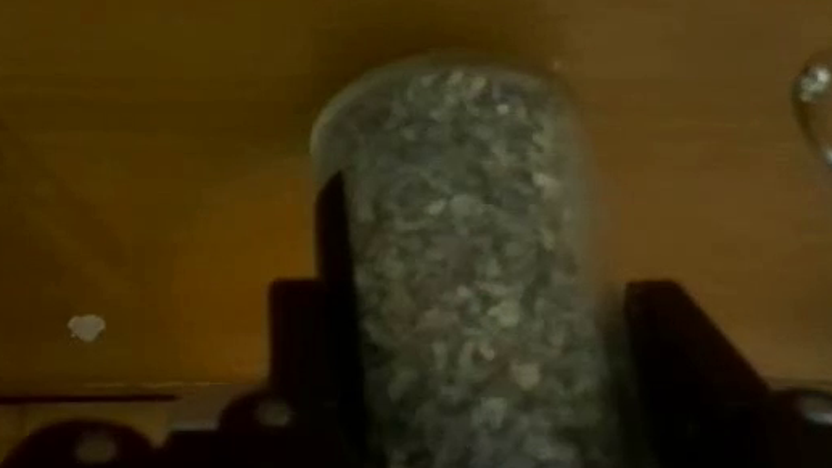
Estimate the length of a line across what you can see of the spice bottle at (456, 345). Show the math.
Real size ≈ 3.7 cm
Endpoints: (361, 364), (617, 314)
Size in pixels = √((617 - 361)² + (364 - 314)²) = 261 px
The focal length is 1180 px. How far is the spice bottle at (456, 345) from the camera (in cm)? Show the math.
Distance from the camera = focal length · real size / size in pixels = 1180 · 3.7 / 261 = 16.7 cm
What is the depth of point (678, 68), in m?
0.189
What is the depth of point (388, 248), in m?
0.165
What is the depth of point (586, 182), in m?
0.177
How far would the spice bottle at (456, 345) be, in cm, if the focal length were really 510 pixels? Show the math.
Distance from the camera = focal length · real size / size in pixels = 510 · 3.7 / 261 = 7.2 cm
